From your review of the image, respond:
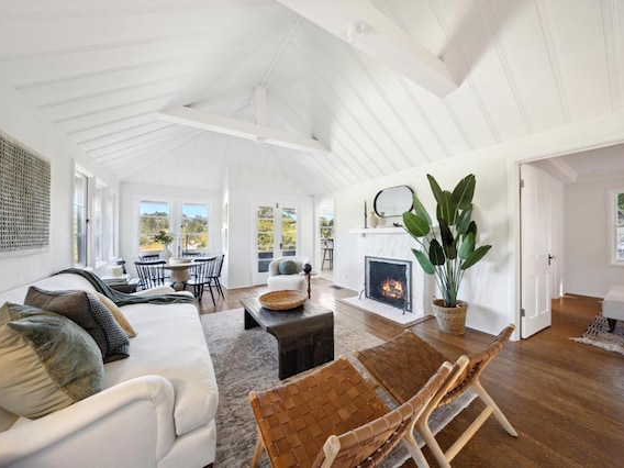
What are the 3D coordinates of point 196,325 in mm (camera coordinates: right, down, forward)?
(-946, 763, 2062)

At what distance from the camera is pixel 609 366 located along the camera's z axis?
207cm

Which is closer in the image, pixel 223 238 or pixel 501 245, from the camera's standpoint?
pixel 501 245

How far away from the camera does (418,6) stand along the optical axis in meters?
2.01

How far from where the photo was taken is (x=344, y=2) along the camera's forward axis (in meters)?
1.50

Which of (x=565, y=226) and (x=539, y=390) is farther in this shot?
(x=565, y=226)

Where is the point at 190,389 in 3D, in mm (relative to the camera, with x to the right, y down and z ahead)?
(-584, 761, 1216)

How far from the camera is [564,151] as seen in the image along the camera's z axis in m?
2.29

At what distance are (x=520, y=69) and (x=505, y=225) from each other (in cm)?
159

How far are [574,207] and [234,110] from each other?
6.76m

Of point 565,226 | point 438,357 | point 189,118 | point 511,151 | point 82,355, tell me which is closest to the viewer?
point 82,355

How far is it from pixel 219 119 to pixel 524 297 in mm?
4443

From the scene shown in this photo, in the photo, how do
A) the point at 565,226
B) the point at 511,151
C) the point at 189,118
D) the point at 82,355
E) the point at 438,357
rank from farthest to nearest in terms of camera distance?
1. the point at 565,226
2. the point at 189,118
3. the point at 511,151
4. the point at 438,357
5. the point at 82,355

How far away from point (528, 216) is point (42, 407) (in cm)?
412

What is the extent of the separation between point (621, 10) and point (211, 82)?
364cm

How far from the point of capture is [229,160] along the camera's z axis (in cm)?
550

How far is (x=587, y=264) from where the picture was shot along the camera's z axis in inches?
172

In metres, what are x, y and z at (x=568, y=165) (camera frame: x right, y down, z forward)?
(4.26, -1.13, 3.78)

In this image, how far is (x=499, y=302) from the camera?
9.17 ft

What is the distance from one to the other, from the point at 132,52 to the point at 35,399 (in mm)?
2182

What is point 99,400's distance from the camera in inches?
39.5

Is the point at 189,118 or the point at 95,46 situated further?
the point at 189,118

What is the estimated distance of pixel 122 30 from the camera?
166 cm
